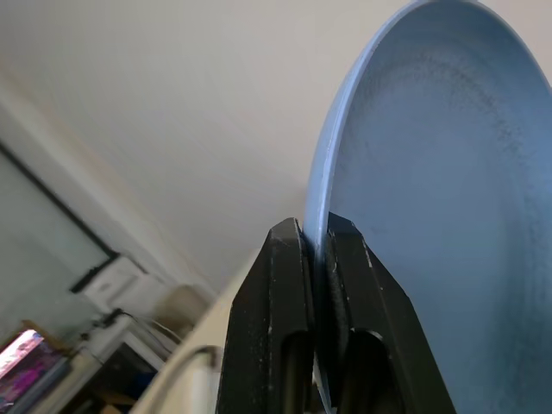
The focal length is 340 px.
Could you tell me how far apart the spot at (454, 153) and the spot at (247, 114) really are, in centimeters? 74.1cm
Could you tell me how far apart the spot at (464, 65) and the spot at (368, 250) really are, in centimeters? 13.2cm
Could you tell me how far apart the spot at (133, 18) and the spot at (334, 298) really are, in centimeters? 98.1cm
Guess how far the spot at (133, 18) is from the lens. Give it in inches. About 33.1in.
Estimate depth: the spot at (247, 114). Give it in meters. That's 0.857m.
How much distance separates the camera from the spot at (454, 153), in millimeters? Depth: 161mm.
